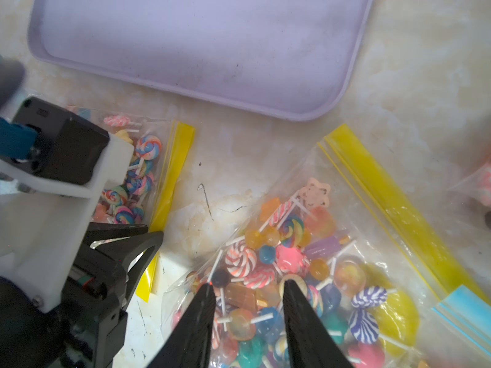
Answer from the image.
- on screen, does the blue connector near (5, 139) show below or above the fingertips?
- Above
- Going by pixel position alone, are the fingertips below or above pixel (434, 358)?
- Above
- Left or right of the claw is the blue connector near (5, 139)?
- Left
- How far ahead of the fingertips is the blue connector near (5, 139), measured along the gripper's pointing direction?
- Around 0.9 inches
